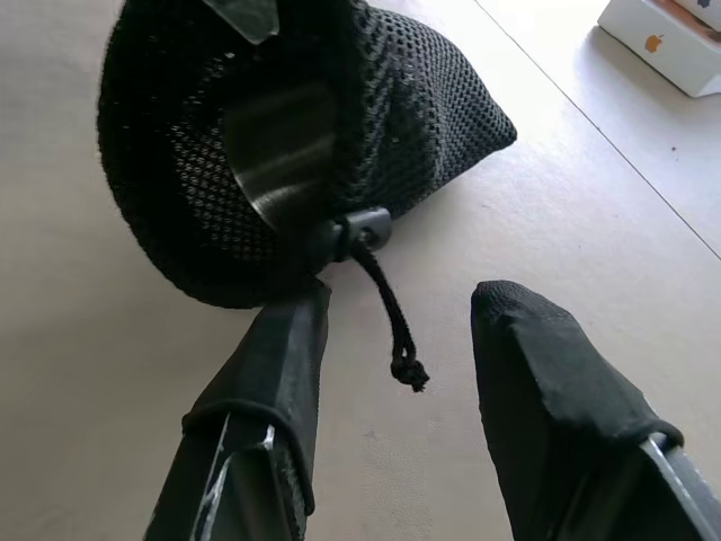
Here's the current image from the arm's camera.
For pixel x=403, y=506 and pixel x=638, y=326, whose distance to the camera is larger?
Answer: pixel x=638, y=326
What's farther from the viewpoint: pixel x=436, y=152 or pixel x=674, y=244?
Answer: pixel x=674, y=244
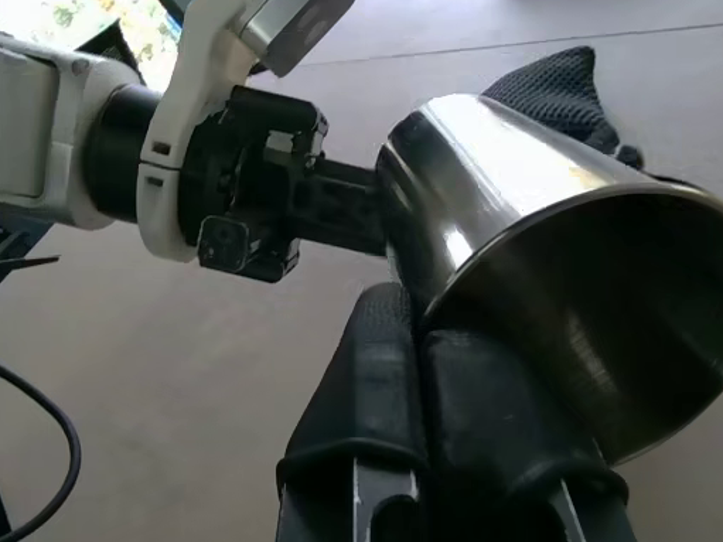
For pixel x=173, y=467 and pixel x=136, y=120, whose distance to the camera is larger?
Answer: pixel x=173, y=467
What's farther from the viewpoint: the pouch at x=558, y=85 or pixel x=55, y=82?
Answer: the pouch at x=558, y=85
